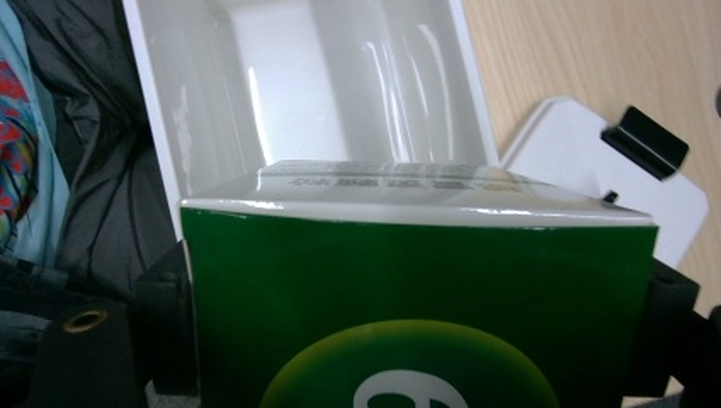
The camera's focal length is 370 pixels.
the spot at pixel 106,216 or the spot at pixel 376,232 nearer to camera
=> spot at pixel 376,232
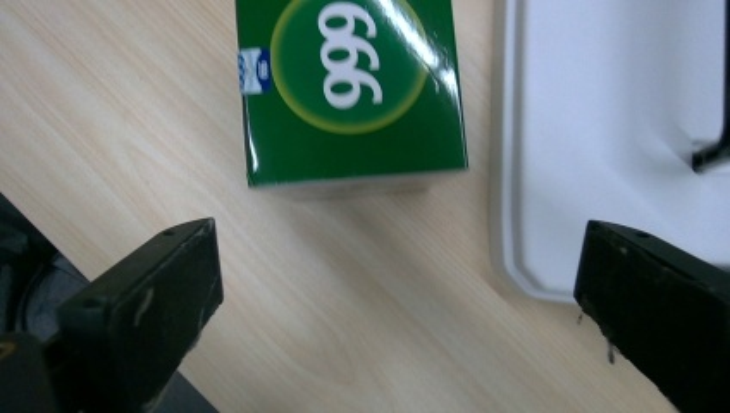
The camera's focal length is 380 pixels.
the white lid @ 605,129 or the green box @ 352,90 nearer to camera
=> green box
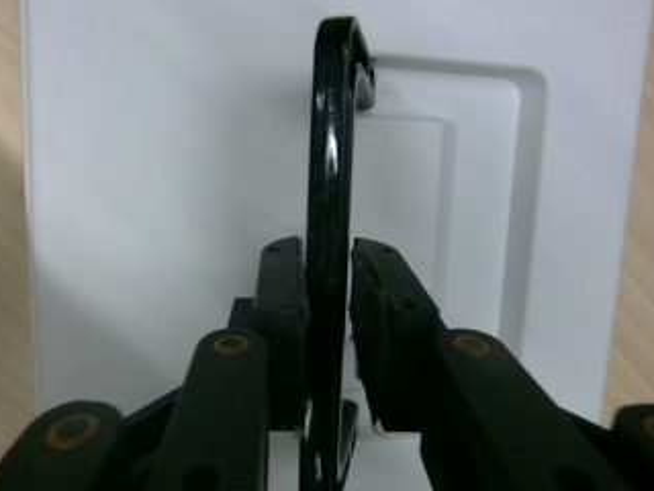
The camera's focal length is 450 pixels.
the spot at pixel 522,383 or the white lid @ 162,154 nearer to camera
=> spot at pixel 522,383
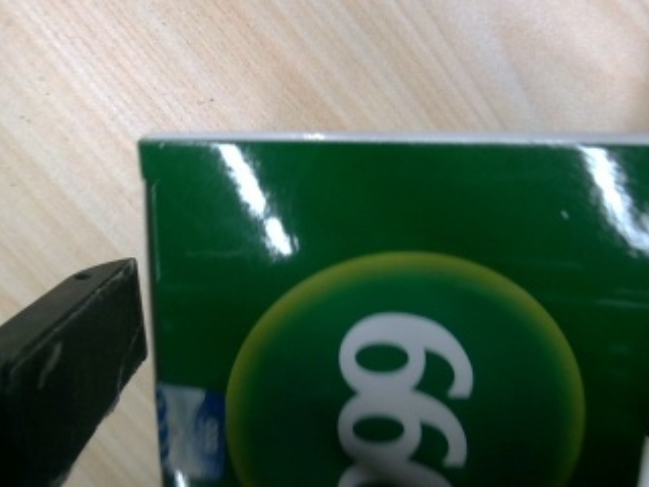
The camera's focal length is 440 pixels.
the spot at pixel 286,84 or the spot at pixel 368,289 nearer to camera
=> spot at pixel 368,289
